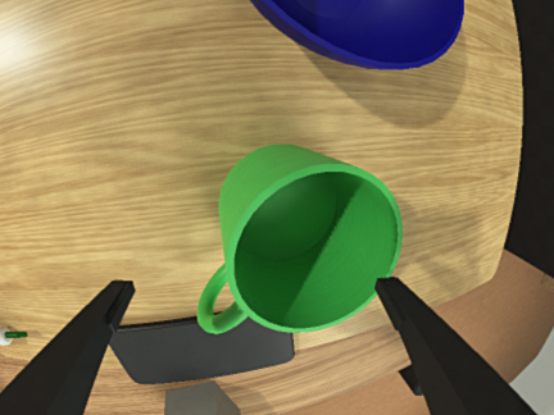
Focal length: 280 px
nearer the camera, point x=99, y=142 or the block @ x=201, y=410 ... point x=99, y=142
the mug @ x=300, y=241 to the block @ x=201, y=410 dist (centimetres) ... 17.7
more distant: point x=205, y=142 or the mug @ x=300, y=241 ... mug @ x=300, y=241
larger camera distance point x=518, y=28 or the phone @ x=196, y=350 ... point x=518, y=28
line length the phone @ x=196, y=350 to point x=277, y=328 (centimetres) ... 11.7
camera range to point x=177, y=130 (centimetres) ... 15.5
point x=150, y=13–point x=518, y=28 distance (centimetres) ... 55.3
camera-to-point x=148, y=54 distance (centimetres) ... 13.5
